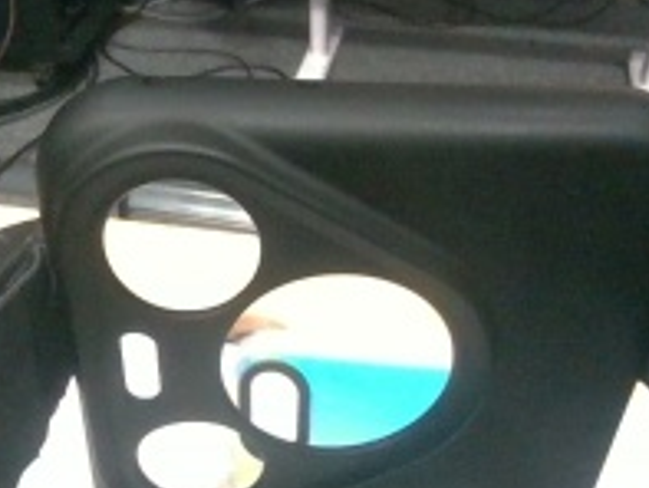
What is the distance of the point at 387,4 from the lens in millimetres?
1881

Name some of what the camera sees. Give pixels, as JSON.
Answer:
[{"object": "phone case", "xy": [377, 370]}]

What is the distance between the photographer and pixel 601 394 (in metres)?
0.092

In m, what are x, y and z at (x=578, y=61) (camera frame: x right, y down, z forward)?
(0.595, -0.432, 1.708)

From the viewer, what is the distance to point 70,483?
1.004ft

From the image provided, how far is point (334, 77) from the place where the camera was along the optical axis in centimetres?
164.9

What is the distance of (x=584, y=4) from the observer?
74.17 inches

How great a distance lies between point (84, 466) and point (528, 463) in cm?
26.3

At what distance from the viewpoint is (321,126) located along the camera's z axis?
7.6 centimetres

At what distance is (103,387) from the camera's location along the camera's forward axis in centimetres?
8.8

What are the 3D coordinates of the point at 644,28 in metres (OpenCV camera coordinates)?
(0.793, -0.538, 1.809)

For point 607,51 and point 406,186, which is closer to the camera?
point 406,186

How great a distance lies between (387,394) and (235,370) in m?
0.019

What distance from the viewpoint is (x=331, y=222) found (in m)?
0.079

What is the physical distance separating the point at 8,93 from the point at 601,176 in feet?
5.474

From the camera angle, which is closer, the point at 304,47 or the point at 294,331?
the point at 294,331

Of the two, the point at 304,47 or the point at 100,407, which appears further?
the point at 304,47

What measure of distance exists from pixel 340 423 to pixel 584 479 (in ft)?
0.114
